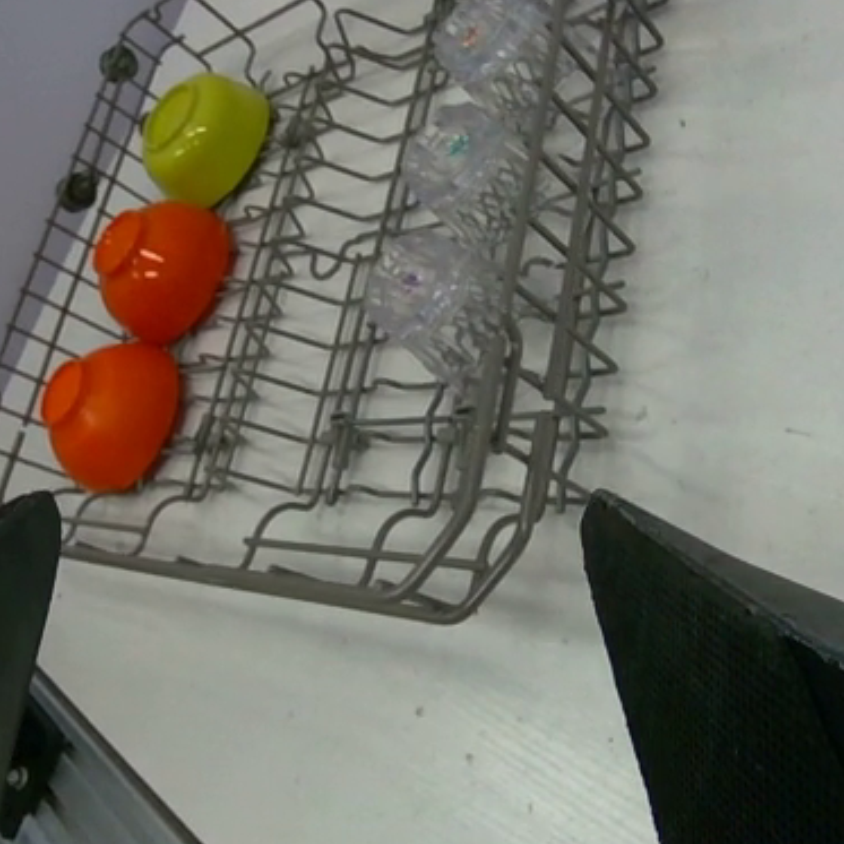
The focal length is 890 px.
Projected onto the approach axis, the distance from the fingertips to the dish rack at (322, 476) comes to 0.18 m.
